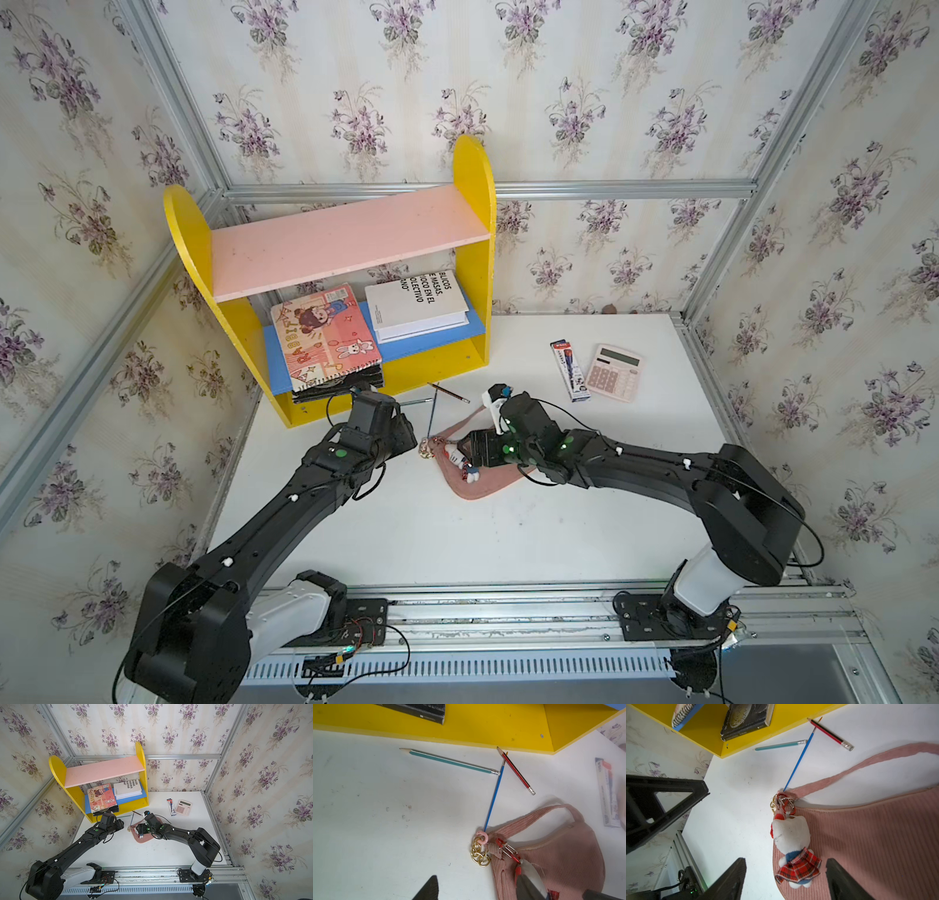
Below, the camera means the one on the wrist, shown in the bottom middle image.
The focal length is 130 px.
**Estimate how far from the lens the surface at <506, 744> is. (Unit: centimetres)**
Roughly 26.7 cm.

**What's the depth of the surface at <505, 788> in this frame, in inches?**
Roughly 10.1 in.

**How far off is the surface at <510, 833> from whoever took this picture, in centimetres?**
That's 23.7 cm.

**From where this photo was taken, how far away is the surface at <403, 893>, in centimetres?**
Roughly 17.7 cm.

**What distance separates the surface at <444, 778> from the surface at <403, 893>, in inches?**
Estimated: 6.3 in.

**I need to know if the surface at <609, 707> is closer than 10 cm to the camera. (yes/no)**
No.

